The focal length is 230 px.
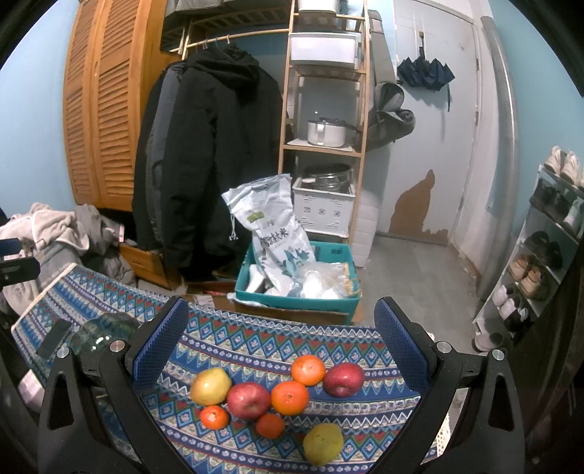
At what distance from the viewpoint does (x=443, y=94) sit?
3.370 ft

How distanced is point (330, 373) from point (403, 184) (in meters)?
1.48

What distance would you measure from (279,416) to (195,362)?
0.20m

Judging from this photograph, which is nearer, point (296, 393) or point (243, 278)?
point (296, 393)

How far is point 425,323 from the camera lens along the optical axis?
89.7 cm

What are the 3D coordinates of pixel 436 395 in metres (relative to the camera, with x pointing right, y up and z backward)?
(0.047, -0.049, -0.043)

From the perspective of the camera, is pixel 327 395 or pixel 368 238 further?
pixel 368 238

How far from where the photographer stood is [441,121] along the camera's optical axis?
1.13 m

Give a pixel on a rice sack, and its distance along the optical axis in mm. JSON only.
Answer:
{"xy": [270, 226], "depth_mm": 689}

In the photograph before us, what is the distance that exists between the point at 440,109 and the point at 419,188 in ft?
2.06

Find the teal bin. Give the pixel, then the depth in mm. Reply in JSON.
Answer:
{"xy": [295, 295], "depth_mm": 632}

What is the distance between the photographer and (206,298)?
2.698 feet

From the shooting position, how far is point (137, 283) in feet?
3.48

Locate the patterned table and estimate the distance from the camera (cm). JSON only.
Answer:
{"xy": [256, 339], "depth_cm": 44.5}

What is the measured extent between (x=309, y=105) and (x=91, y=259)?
1268 mm

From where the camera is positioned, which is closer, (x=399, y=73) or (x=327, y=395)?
(x=327, y=395)

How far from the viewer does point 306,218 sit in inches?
32.45

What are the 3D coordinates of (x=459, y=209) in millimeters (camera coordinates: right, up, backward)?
(1407, 210, -1373)

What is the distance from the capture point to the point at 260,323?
0.47m

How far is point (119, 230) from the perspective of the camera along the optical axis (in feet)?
3.27
